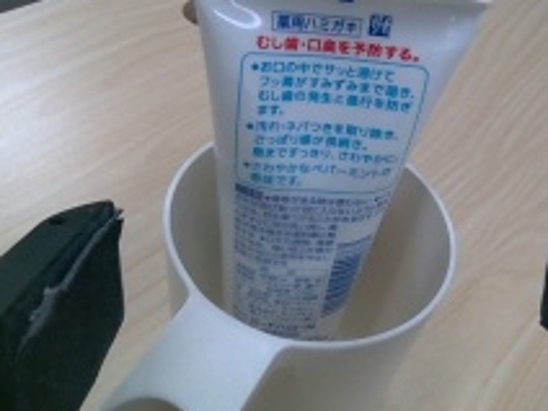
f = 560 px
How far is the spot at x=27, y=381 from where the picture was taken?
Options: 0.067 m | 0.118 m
0.067 m

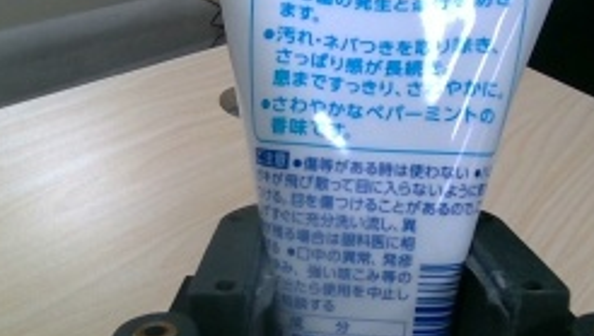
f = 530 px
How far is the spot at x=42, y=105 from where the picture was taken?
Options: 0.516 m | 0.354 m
0.354 m

